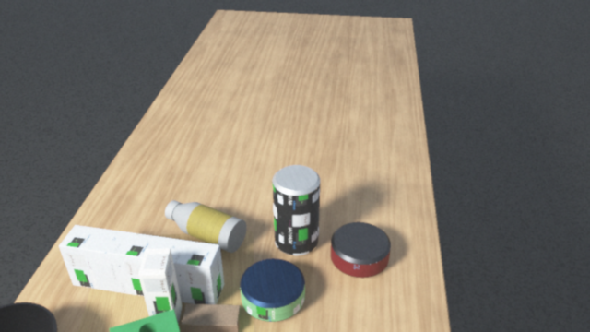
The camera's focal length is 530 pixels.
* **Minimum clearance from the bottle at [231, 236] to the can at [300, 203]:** 0.041 metres
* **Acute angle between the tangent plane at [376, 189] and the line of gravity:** 90 deg
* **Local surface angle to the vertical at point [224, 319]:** 89 deg
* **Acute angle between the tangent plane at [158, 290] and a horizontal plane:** 90 deg
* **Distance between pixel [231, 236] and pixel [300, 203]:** 0.119 metres
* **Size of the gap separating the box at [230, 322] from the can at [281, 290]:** 0.006 metres
